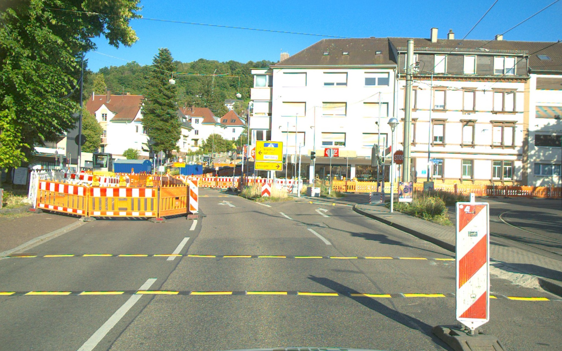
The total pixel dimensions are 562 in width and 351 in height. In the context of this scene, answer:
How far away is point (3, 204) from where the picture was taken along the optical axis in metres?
14.8

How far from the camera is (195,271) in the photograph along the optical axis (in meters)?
7.45

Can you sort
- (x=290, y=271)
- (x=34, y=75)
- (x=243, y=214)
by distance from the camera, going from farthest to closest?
(x=243, y=214) > (x=34, y=75) > (x=290, y=271)

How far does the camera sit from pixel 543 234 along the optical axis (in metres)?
14.8

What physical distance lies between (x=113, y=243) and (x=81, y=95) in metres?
17.3

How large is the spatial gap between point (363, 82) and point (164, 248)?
136ft

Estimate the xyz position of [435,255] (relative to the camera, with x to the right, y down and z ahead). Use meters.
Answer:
(3.00, 1.57, 9.46)

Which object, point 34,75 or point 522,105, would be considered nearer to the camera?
point 34,75

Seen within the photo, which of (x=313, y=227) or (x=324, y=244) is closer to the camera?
(x=324, y=244)

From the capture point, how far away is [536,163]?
4772cm

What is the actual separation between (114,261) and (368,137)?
138ft

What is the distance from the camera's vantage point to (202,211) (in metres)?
19.5

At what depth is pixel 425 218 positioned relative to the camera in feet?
54.0

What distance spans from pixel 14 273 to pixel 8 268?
0.48 meters

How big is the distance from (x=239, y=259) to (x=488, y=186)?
37.8 meters

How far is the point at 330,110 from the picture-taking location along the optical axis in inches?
1933

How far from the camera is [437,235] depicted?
465 inches

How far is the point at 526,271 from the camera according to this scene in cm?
762

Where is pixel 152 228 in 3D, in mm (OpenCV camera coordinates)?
(-3705, 1468, 13170)

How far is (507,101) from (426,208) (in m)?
36.0

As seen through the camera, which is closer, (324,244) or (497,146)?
(324,244)

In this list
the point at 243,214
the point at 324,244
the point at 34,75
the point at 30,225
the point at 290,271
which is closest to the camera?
the point at 290,271

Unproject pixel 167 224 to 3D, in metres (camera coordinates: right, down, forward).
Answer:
(-3.55, 1.50, 14.20)
